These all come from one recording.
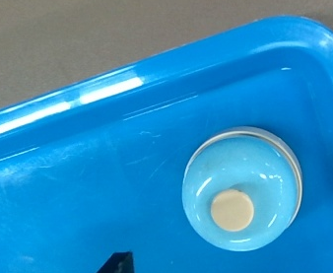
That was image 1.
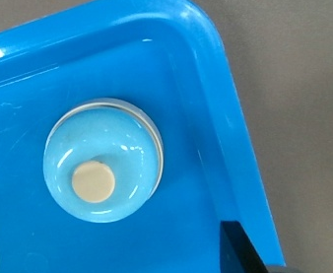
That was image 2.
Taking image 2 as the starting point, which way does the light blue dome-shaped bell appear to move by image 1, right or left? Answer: right
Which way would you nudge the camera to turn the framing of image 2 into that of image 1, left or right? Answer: left
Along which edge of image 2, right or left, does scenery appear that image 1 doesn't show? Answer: right
